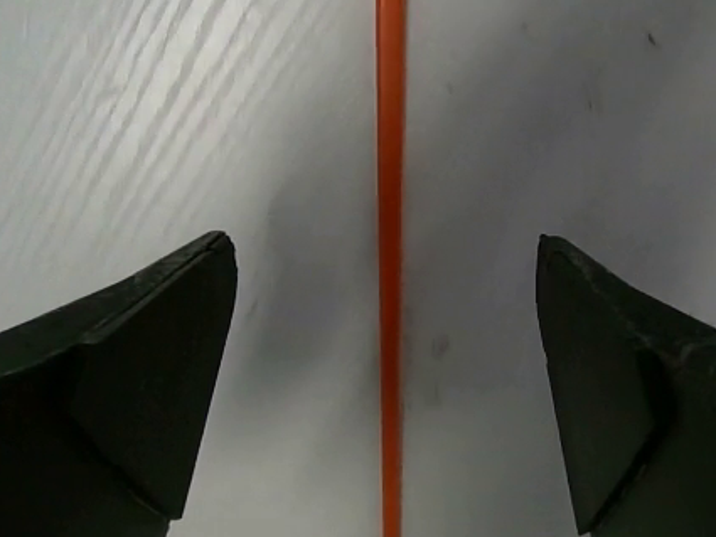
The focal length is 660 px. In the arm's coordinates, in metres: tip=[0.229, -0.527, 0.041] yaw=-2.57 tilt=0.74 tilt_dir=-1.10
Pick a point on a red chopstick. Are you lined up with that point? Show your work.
Red chopstick: at (390, 137)
Spot straight below the gripper: (379, 225)
Offset right in the picture ≈ 0.003 m
Offset up in the picture ≈ 0.023 m
Picture right, in the arm's axes = (cos(yaw), sin(yaw)) = (cos(-2.57), sin(-2.57)) = (-0.841, -0.541)
Picture up, in the arm's axes = (-sin(yaw), cos(yaw)) = (0.541, -0.841)
Move = offset right · picture right + offset up · picture up = 0.003 · (-0.841, -0.541) + 0.023 · (0.541, -0.841) = (0.010, -0.021) m
Goal = tip + move = (0.229, -0.527) + (0.010, -0.021) = (0.239, -0.548) m
Distance to move = √(0.010² + (-0.021)²) = 0.023 m
Lined up (within 0.02 m)? 0.023 ≥ 0.02, so no
